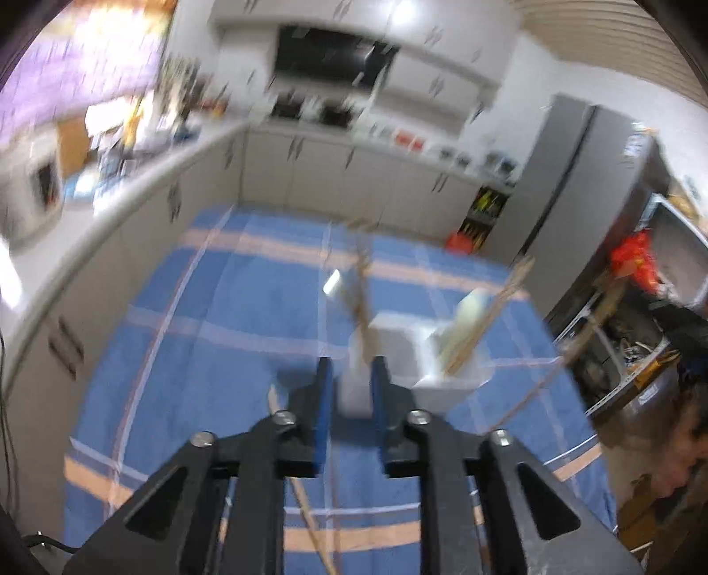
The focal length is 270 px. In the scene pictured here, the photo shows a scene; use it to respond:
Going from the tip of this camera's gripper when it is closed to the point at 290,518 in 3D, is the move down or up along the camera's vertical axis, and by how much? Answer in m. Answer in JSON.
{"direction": "down", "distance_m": 0.182}

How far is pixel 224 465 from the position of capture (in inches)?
2.47

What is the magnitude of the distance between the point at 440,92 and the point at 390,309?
2221 mm

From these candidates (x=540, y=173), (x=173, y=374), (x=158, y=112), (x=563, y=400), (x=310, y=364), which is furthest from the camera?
(x=540, y=173)

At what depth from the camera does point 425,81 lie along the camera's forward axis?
164.4 cm

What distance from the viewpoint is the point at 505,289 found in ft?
0.95

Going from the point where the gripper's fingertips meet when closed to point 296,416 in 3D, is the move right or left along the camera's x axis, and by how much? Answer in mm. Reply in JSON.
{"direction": "left", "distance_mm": 19}

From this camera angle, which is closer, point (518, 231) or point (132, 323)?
point (132, 323)

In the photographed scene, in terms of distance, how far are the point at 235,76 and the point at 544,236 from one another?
278.0 cm

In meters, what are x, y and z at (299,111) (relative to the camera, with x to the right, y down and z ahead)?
(-0.426, -1.463, 1.779)

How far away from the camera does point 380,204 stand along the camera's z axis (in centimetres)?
216.6

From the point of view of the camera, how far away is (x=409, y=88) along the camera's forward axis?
1.70 metres

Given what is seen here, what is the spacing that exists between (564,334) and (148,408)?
207.6 centimetres

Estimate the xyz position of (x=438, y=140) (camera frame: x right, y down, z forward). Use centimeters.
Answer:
(83.7, -151.0, 226.7)

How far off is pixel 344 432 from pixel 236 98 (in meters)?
2.68

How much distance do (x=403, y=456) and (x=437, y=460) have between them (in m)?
0.01

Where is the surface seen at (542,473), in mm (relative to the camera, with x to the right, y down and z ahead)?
(48, 46, 45)

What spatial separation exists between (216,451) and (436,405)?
0.867 feet

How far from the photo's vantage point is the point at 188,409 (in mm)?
240

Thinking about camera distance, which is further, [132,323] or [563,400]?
[563,400]

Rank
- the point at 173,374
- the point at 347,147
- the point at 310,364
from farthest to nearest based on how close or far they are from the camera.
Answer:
1. the point at 347,147
2. the point at 310,364
3. the point at 173,374

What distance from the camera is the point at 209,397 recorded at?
260mm

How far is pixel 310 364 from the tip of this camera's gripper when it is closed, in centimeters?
21.8

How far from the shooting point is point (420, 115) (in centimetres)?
208.8

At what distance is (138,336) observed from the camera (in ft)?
0.90

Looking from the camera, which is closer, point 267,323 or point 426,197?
point 267,323

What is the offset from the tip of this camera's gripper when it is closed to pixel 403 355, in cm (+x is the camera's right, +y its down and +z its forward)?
(5.6, 3.2, 16.1)
